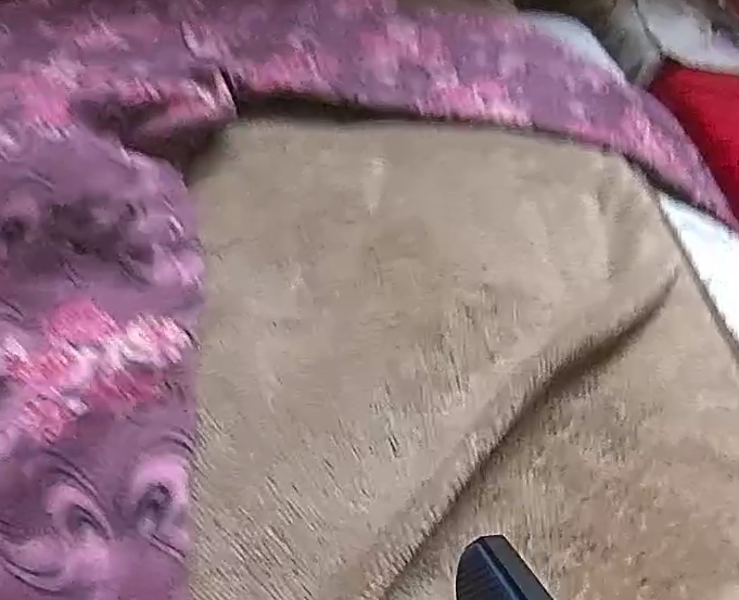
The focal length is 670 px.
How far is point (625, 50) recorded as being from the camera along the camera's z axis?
0.642 metres

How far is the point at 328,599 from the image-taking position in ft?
0.553

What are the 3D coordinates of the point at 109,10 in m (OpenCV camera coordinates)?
(-0.170, -0.207, 0.410)

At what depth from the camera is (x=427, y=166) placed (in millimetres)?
304

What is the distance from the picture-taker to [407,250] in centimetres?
26.8

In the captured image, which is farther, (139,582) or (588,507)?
(588,507)

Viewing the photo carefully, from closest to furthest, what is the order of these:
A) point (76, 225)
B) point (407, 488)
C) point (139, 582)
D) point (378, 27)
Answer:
point (139, 582), point (407, 488), point (76, 225), point (378, 27)

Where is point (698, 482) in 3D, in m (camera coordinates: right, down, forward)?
(0.120, 0.060, 0.209)

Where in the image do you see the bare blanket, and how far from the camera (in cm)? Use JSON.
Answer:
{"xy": [468, 426], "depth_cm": 21.1}

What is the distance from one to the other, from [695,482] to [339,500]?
127mm

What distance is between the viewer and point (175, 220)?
26.0cm

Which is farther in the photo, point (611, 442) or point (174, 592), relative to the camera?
point (611, 442)

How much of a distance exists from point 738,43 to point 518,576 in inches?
28.82

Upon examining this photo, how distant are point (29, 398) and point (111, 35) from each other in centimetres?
28.0

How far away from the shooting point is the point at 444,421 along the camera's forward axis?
21.2 centimetres

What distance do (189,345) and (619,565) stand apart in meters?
0.163

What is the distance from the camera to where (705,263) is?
301mm

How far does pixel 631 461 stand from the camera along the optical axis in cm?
21.4
